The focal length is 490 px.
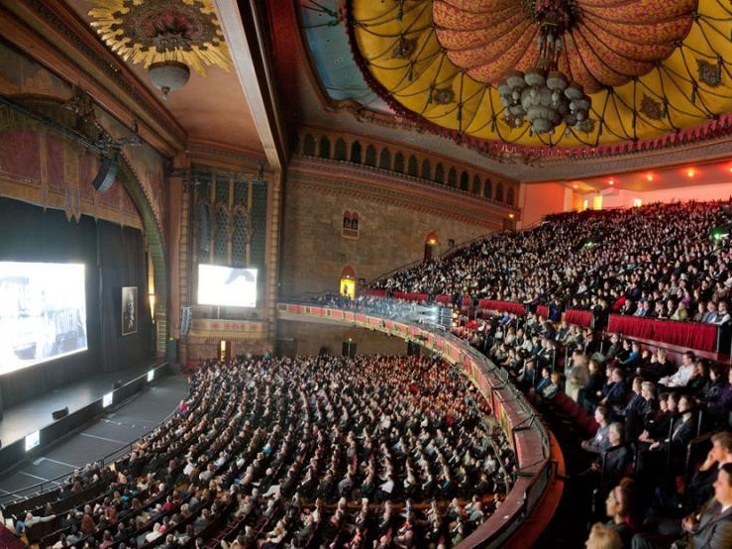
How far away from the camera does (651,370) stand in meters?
6.59

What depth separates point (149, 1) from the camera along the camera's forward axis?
934 cm

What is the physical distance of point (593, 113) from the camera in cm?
1712

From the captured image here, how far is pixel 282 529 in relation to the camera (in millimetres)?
6823

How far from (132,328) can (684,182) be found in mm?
28050

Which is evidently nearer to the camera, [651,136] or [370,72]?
[370,72]

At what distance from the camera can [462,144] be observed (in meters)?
18.9

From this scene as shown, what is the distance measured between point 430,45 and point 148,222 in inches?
483

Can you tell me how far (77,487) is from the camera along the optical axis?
8870 millimetres

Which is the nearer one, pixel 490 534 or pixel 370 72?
pixel 490 534

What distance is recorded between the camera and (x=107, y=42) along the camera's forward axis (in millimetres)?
10837

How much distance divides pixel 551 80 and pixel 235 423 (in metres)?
10.8

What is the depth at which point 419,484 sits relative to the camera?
8.33 m

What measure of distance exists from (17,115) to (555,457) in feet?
41.1

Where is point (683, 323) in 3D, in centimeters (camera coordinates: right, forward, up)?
(500, 764, -77)

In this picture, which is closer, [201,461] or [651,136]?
[201,461]

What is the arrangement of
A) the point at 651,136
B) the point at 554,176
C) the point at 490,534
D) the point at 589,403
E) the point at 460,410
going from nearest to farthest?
the point at 490,534, the point at 589,403, the point at 460,410, the point at 651,136, the point at 554,176

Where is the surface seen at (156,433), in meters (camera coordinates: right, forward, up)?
(-5.00, 11.62, -3.80)

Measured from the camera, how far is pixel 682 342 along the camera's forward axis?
7622 mm

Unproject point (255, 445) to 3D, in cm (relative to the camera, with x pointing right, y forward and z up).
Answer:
(-242, 1059, -372)

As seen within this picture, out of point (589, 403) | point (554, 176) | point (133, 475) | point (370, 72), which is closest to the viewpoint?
point (589, 403)

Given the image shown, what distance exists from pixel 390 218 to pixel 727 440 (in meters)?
21.5

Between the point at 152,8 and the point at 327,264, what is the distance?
47.7ft
